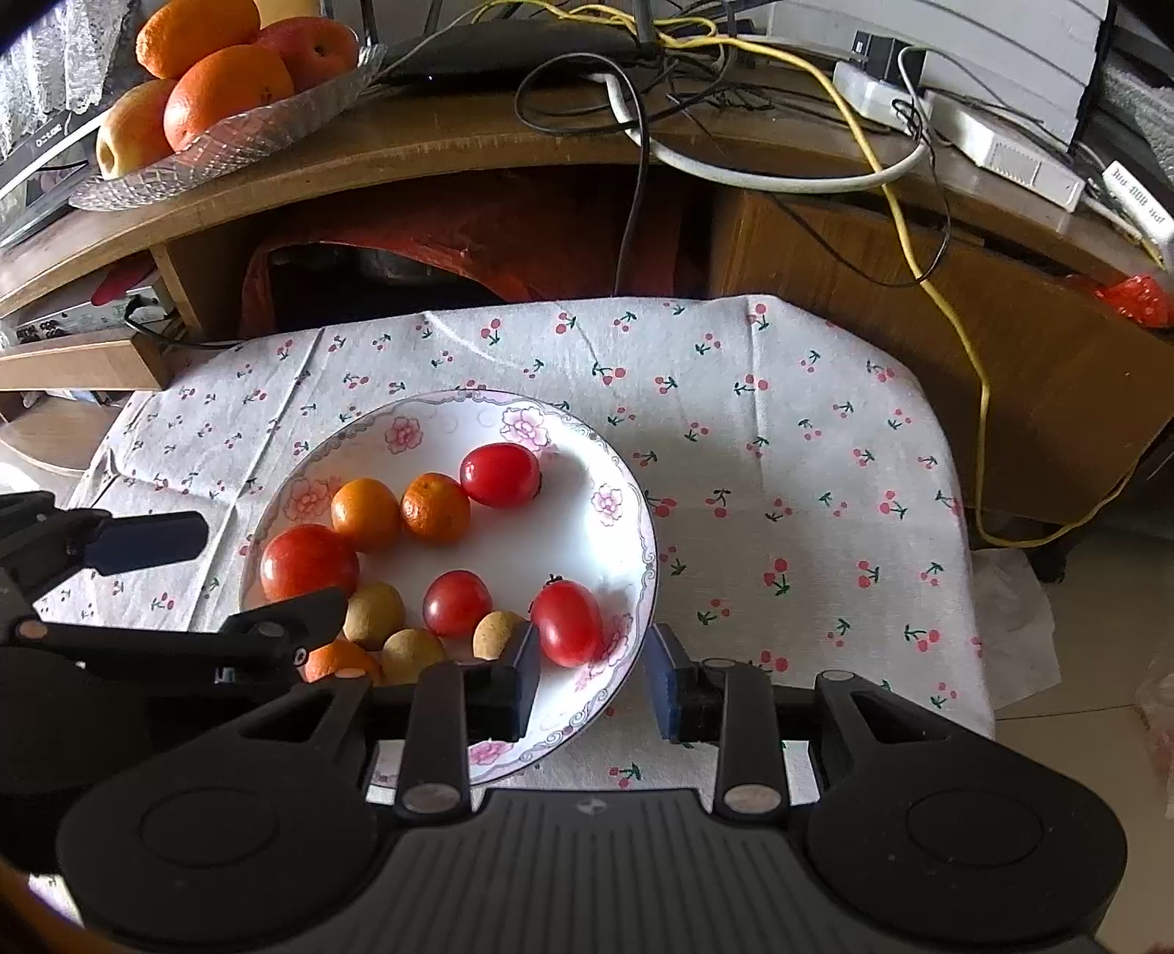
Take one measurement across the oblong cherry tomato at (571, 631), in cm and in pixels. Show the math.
Physical size ≈ 3.6 cm
Edge pixels: (552, 578), (584, 665)
Size in the image = √((584 − 552)² + (665 − 578)²) = 93 px
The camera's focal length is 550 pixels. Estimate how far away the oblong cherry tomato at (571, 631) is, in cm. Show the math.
Depth = focal length × physical size / size in the image = 550 × 3.6 / 93 = 21.3 cm
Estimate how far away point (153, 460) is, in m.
0.29
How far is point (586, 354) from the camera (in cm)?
30.6
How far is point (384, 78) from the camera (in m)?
0.29
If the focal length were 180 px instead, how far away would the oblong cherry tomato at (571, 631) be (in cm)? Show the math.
Depth = focal length × physical size / size in the image = 180 × 3.6 / 93 = 7.0 cm
